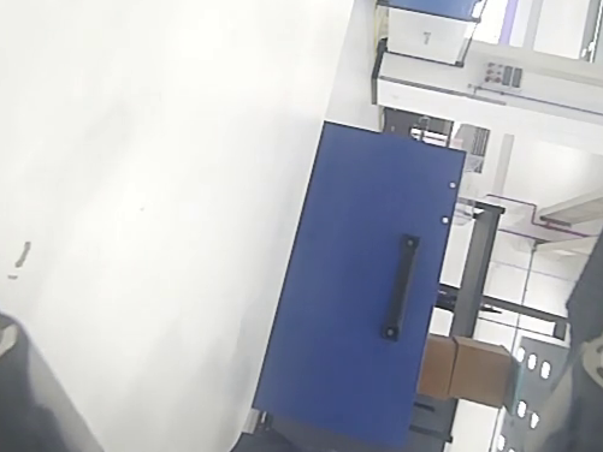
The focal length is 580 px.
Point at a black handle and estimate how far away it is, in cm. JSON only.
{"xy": [400, 287], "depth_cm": 75.6}
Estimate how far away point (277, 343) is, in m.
0.77
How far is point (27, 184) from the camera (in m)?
0.17
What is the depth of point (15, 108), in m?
0.15
